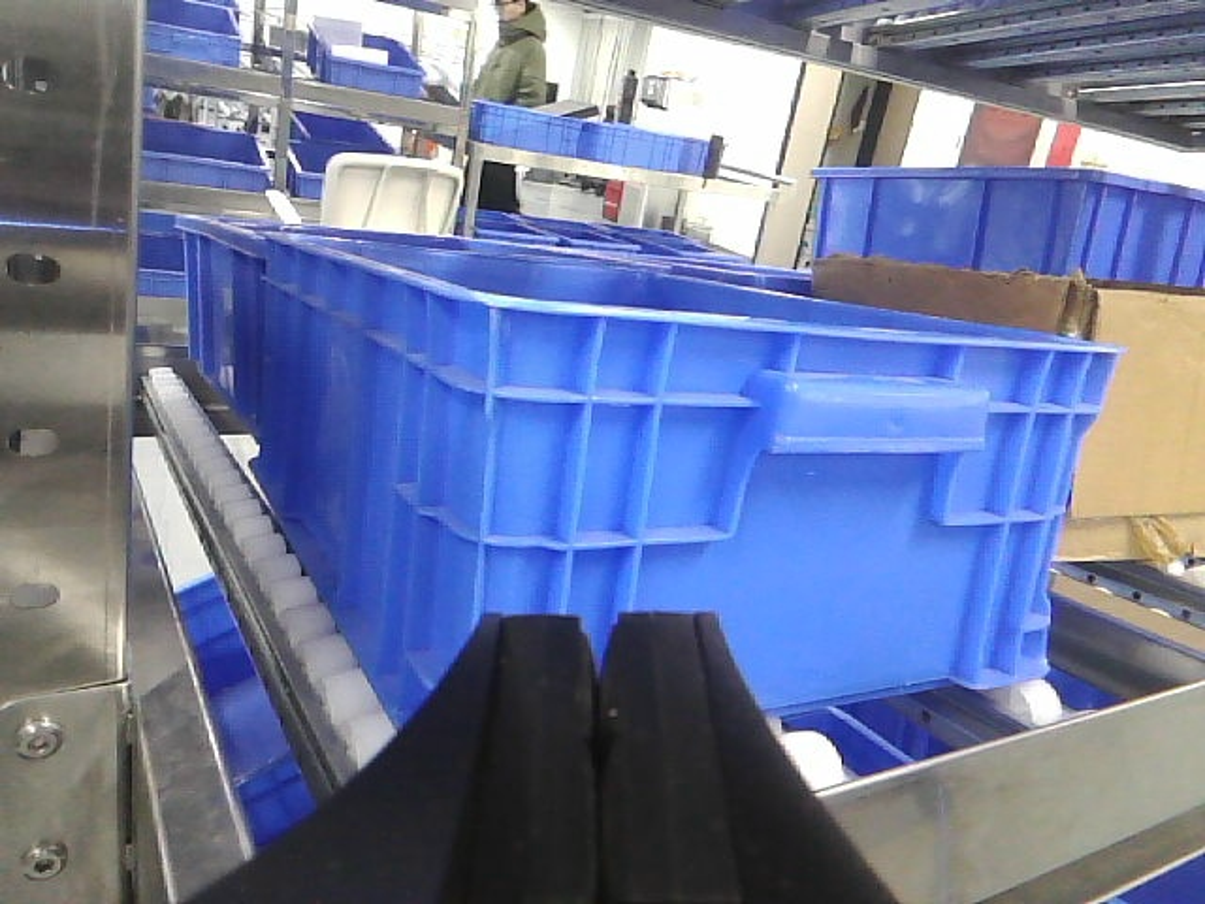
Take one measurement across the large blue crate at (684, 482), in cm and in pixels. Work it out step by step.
Actual size ≈ 46.4 cm
Opposite edges: (258, 469), (1066, 495)
Size in pixels = √((1066 − 258)² + (495 − 469)²) = 808 px
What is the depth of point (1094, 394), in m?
0.420
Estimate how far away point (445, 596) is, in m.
0.318
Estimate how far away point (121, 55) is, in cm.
24.1
